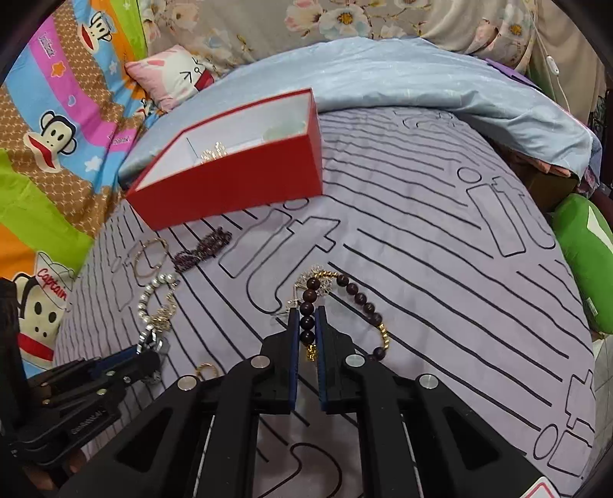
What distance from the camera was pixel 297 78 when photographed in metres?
0.456

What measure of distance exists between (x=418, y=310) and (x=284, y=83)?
559mm

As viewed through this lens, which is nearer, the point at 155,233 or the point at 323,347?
the point at 323,347

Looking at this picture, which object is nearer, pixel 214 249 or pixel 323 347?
pixel 323 347

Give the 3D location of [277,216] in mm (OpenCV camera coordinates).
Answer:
(-28, -39, 220)

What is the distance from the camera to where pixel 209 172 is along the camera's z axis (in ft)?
0.651

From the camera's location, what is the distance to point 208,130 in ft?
1.084

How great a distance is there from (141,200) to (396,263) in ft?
0.903

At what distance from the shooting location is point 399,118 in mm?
287

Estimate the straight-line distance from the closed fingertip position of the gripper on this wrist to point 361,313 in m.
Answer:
0.040

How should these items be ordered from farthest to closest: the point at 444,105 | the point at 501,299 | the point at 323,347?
the point at 444,105 > the point at 501,299 > the point at 323,347

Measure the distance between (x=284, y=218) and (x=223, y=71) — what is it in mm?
1188

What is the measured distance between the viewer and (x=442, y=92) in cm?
28.1

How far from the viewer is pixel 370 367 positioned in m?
0.076

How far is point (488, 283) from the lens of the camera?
13.1cm

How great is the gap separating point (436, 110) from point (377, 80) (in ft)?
0.454

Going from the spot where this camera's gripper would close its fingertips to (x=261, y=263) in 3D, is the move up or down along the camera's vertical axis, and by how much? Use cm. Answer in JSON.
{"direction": "up", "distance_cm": 3.2}

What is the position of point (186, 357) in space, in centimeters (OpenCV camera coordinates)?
(-9.7, 7.9, 16.1)

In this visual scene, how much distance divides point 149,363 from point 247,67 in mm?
1144

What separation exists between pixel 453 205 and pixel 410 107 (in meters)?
0.255

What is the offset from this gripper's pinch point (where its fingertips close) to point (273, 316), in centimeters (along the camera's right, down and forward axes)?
(-2.5, 0.5, 3.6)

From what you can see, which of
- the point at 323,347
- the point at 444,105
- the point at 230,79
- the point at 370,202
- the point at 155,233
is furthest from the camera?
the point at 230,79

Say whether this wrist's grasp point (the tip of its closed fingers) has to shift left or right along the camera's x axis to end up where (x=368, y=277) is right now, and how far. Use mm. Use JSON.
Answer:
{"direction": "right", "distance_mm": 41}

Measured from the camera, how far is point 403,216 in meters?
0.184

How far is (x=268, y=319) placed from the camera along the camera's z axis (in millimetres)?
165

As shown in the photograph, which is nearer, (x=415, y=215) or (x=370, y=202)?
(x=415, y=215)

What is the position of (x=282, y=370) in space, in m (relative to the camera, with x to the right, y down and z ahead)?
(-0.009, 0.039, 0.077)
